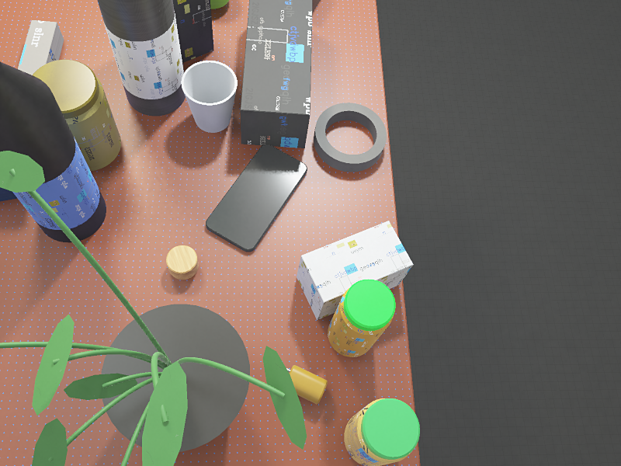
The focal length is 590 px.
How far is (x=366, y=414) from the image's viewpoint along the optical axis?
601mm

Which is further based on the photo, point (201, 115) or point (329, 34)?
point (329, 34)

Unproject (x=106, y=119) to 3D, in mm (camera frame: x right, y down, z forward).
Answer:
(-262, -146, 752)

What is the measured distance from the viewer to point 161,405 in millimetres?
334

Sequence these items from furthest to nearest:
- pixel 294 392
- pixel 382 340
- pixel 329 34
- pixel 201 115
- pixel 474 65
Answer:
pixel 474 65, pixel 329 34, pixel 201 115, pixel 382 340, pixel 294 392

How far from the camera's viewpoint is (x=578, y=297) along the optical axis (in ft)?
5.25

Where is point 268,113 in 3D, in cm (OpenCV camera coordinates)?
(-5.6, -16.0, 78.6)

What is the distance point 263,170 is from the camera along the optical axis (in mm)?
831

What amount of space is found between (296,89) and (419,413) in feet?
3.09

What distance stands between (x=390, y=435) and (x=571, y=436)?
3.489ft

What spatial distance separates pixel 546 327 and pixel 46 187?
1.33m

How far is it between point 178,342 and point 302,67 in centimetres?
42.6

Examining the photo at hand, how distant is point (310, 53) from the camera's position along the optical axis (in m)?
0.83

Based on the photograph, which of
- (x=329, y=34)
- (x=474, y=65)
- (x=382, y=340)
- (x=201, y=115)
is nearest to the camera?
(x=382, y=340)

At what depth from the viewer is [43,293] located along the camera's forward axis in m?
0.74

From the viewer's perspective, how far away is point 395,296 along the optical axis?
78.2cm

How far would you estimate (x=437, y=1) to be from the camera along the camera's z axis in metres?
2.00

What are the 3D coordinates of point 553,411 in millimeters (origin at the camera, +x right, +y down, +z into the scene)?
(609, 446, 1466)

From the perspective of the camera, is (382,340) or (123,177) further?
(123,177)

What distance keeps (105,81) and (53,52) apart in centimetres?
8.3

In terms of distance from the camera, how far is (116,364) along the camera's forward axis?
0.58 m

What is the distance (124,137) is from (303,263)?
0.34 m
